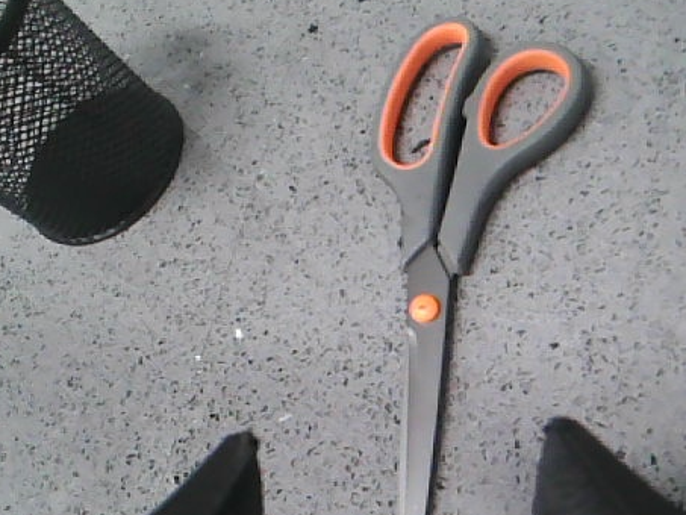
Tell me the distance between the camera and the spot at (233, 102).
33.9 cm.
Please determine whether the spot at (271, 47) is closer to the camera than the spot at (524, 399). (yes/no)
No.
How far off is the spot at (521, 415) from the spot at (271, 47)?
20.7 cm.
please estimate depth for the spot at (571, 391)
22.4 cm.
